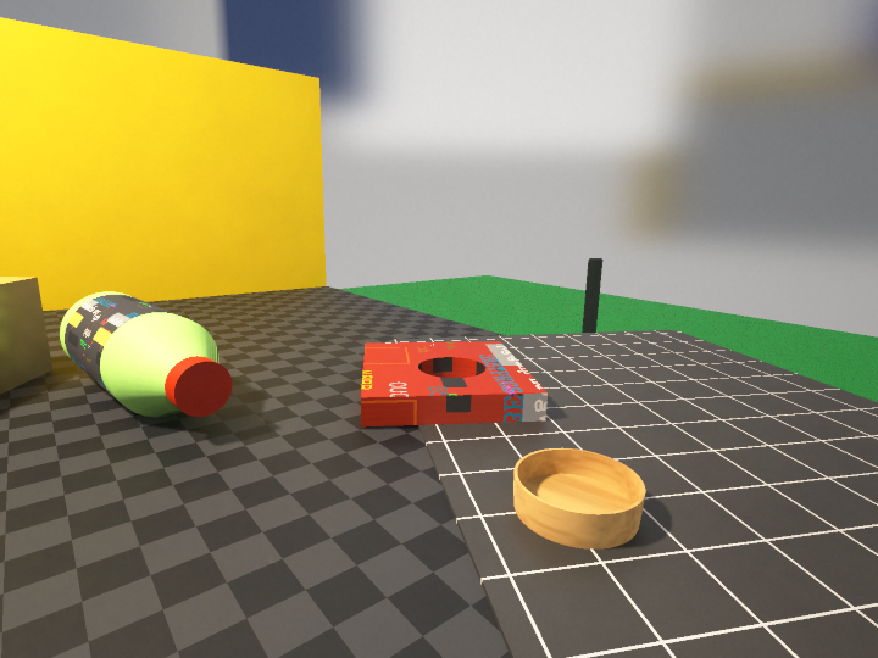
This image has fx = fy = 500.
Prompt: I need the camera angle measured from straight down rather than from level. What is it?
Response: 77 deg.

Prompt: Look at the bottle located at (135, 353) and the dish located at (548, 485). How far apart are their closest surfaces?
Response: 6.3in.

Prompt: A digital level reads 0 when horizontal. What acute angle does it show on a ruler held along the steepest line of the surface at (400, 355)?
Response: 0 deg.

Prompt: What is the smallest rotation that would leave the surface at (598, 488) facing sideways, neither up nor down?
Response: 89 deg.

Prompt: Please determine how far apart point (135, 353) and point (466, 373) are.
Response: 8.1in.

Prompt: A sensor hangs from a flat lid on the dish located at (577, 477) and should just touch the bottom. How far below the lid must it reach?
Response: 0.5in.

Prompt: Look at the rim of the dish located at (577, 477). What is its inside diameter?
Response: 2.0in.

